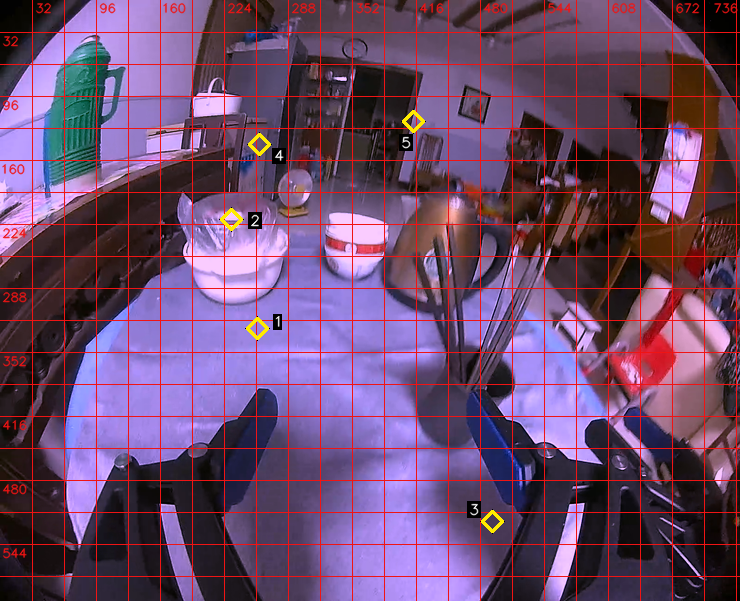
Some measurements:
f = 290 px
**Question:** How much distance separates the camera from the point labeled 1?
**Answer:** 0.399 m

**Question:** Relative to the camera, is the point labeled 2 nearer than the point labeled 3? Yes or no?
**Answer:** no

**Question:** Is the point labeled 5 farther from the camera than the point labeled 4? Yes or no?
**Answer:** yes

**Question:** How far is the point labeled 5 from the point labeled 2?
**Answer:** 4.498 m

